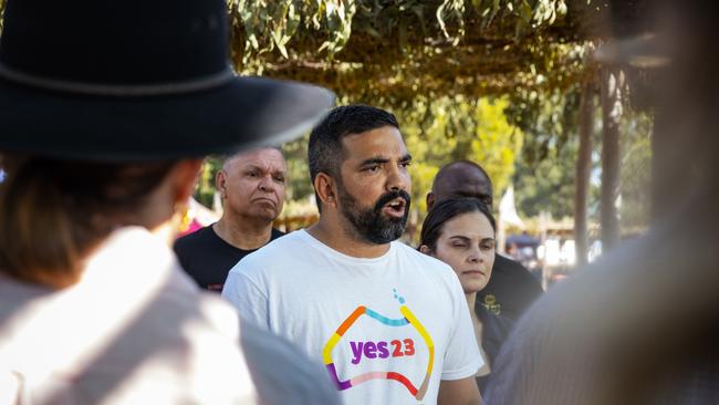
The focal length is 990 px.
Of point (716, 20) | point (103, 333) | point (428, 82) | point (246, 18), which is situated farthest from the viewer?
point (428, 82)

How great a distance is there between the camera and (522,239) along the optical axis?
40906 mm

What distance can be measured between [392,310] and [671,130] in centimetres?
240

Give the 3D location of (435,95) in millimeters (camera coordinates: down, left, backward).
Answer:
(-1271, -902, -11766)

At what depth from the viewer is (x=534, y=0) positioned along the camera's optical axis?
253 inches

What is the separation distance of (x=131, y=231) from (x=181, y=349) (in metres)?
0.17

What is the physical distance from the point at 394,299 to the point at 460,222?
5.52ft

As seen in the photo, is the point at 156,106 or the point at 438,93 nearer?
the point at 156,106

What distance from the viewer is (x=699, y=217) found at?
0.96m

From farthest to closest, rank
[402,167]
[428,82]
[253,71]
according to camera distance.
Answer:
[428,82], [253,71], [402,167]

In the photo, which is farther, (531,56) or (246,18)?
(531,56)

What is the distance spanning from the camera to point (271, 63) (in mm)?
9102

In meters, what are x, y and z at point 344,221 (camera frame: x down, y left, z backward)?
(0.07, 0.05, -3.60)

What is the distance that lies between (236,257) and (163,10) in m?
3.69

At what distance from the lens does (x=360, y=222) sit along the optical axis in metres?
3.58

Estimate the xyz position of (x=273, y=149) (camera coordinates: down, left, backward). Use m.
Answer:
(-0.30, 0.49, -5.67)

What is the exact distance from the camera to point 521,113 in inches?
458

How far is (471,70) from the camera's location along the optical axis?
1030 cm

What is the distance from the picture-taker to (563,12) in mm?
6922

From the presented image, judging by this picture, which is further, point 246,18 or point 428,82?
point 428,82

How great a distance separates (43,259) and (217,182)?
14.7ft

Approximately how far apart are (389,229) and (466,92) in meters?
8.11

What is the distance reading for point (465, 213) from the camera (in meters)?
5.04
